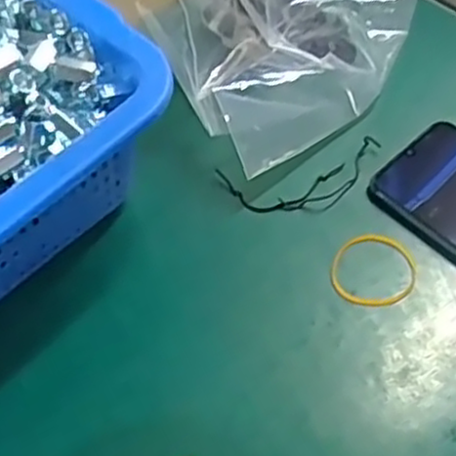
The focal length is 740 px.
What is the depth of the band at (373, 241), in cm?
40.6
